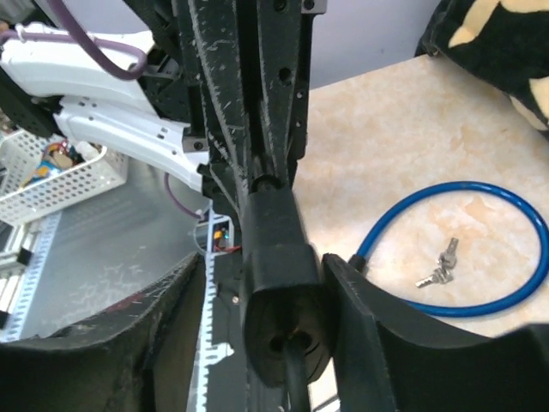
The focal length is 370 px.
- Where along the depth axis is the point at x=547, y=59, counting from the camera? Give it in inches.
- 16.0 in, roughly.
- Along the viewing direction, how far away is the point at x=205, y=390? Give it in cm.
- Its depth is about 45.1 cm.
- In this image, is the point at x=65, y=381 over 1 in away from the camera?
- yes
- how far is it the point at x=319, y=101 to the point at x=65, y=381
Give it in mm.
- The distance is about 668 mm.
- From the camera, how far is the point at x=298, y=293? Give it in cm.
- It's about 10.7 cm away.
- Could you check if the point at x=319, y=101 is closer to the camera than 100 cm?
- yes
